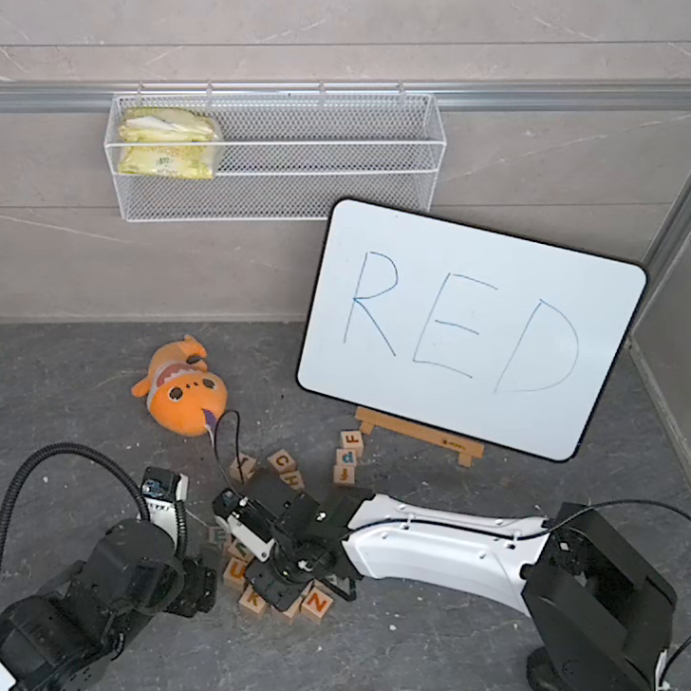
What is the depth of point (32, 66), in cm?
92.1
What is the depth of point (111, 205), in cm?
94.3
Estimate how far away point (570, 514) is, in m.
0.52
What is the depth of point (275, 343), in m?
1.21
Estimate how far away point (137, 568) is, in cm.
57.6
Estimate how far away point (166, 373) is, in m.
1.05
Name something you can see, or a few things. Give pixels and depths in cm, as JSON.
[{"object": "white wire mesh basket", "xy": [209, 153], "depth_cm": 89.4}, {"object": "yellow packet in basket", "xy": [176, 144], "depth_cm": 89.4}, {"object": "white whiteboard with RED", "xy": [415, 318], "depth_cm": 97.3}, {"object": "wooden easel stand", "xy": [467, 450], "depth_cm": 101.4}]
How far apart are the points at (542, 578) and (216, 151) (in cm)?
64.8
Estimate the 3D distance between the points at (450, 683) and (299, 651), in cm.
18.7
